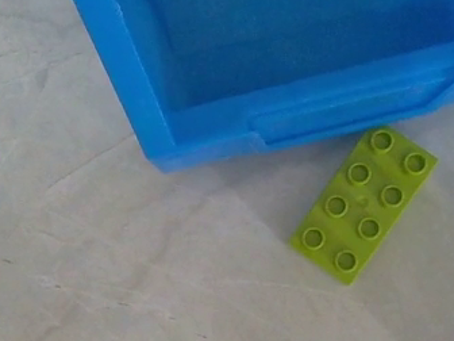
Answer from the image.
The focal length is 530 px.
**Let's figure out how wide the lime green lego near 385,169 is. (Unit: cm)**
3.0

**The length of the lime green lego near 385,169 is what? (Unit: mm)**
63

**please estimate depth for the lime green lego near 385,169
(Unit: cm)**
21.6

